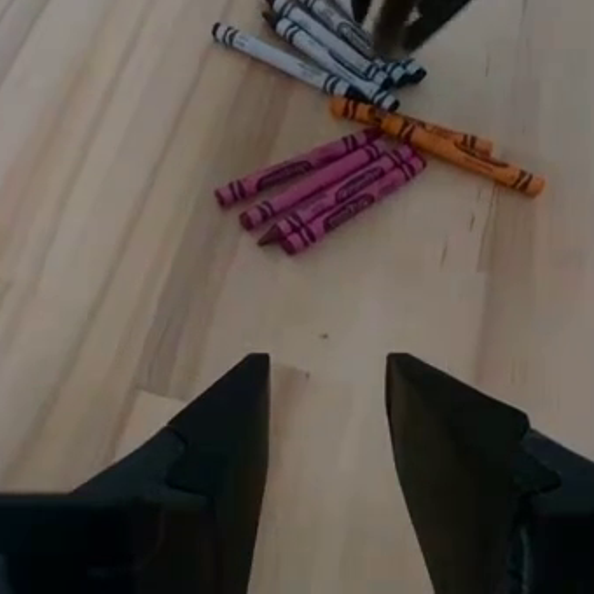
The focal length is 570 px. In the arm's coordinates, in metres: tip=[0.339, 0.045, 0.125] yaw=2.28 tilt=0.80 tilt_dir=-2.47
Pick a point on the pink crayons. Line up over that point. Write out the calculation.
Pink crayons: pixel (318, 182)
Spot straight below the gripper: (302, 472)
Gap right in the picture: about 0.009 m
Gap up in the picture: about 0.130 m
Picture right, in the arm's axes = (cos(yaw), sin(yaw)) = (cos(2.28), sin(2.28)) = (-0.651, 0.759)
Picture up, in the arm's axes = (-sin(yaw), cos(yaw)) = (-0.759, -0.651)
Move = gap right * picture right + gap up * picture up = 0.009 * (-0.651, 0.759) + 0.130 * (-0.759, -0.651) = (-0.105, -0.078) m
New position = tip + move = (0.339, 0.045) + (-0.105, -0.078) = (0.234, -0.033) m
Distance to move = sqrt((-0.105)^2 + (-0.078)^2) = 0.131 m
Lined up before moving (within 0.02 m)? 0.131 >= 0.02, so no
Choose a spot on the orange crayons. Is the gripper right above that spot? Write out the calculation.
Orange crayons: pixel (437, 144)
Spot straight below the gripper: (302, 472)
Gap right in the picture: about 0.067 m
Gap up in the picture: about 0.150 m
Picture right, in the arm's axes = (cos(yaw), sin(yaw)) = (cos(2.28), sin(2.28)) = (-0.651, 0.759)
Picture up, in the arm's axes = (-sin(yaw), cos(yaw)) = (-0.759, -0.651)
Move = gap right * picture right + gap up * picture up = 0.067 * (-0.651, 0.759) + 0.150 * (-0.759, -0.651) = (-0.157, -0.047) m
New position = tip + move = (0.339, 0.045) + (-0.157, -0.047) = (0.182, -0.002) m
Distance to move = sqrt((-0.157)^2 + (-0.047)^2) = 0.164 m
Lined up (within 0.02 m)? 0.164 >= 0.02, so no
